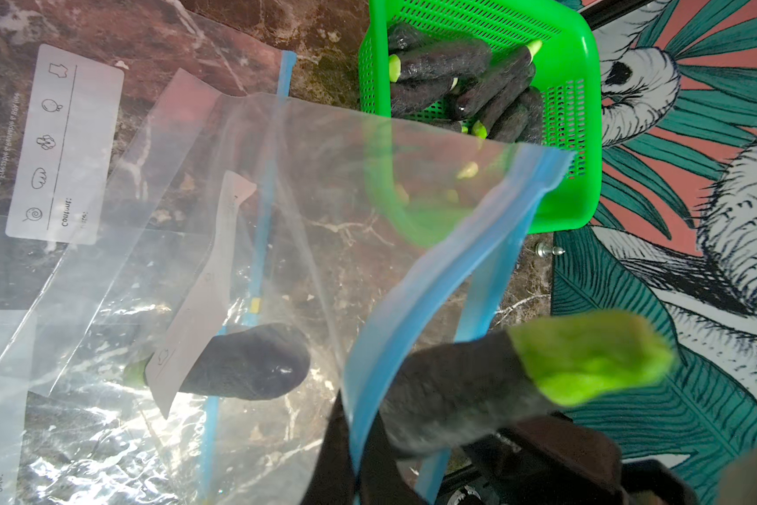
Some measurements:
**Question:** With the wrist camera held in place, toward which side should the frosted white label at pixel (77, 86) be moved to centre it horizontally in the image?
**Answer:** right

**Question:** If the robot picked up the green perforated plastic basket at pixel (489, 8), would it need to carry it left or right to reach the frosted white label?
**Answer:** left

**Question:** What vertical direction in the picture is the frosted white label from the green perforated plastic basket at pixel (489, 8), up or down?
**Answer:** down

